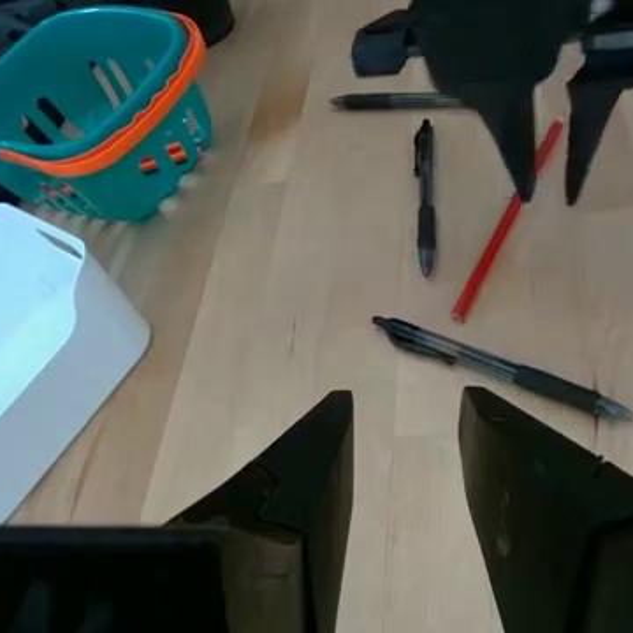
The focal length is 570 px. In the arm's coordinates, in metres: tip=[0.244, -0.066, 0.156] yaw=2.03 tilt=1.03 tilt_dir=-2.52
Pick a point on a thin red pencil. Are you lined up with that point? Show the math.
Thin red pencil: at (500, 238)
Going straight down, the gripper lands at: (472, 604)
Gap right in the picture: about 0.043 m
Gap up in the picture: about 0.194 m
Picture right, in the arm's axes = (cos(yaw), sin(yaw)) = (cos(2.03), sin(2.03)) = (-0.443, 0.896)
Picture up, in the arm's axes = (-sin(yaw), cos(yaw)) = (-0.896, -0.443)
Move = gap right * picture right + gap up * picture up = 0.043 * (-0.443, 0.896) + 0.194 * (-0.896, -0.443) = (-0.193, -0.047) m
Target = tip + move = (0.244, -0.066) + (-0.193, -0.047) = (0.051, -0.113) m
Distance to move = sqrt((-0.193)^2 + (-0.047)^2) = 0.199 m
Lined up (within 0.02 m)? 0.199 >= 0.02, so no
